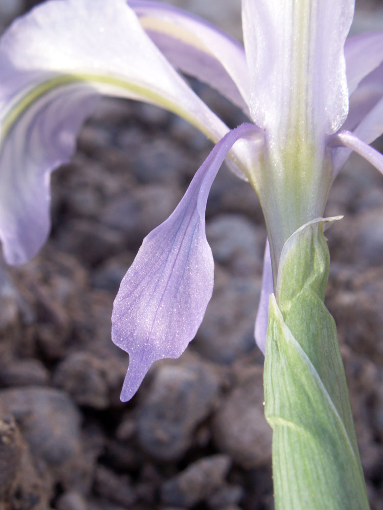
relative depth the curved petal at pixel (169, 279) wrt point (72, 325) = -0.039 metres
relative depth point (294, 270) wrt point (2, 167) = -0.021 metres
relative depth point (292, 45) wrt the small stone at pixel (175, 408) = -0.022 metres
